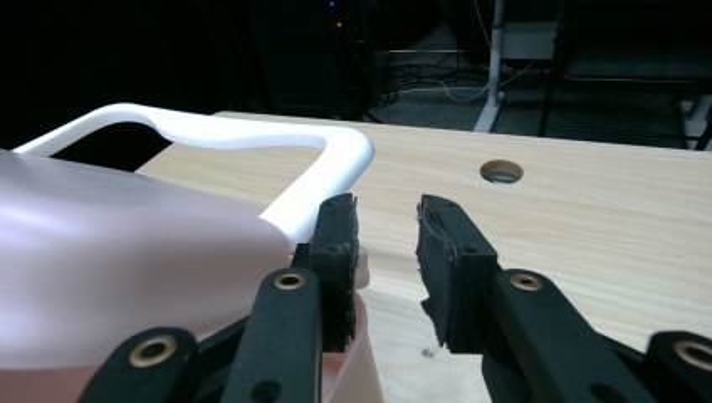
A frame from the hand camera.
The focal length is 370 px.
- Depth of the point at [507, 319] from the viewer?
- ~6.2 cm.
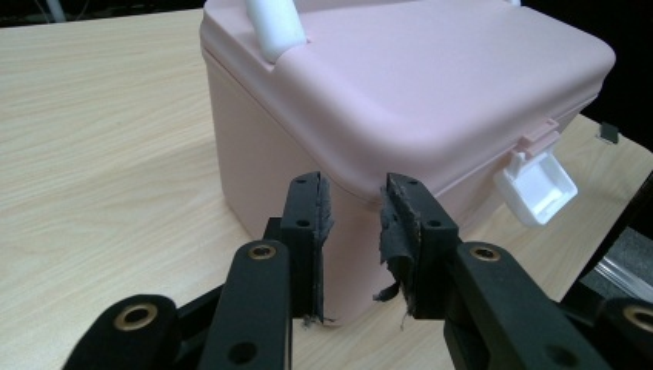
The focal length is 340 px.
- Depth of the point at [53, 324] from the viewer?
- ~19.0 cm.
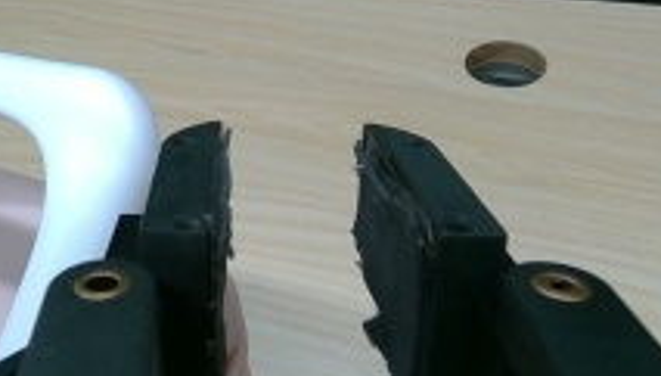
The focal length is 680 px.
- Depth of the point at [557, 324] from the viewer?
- ~6.7 cm.
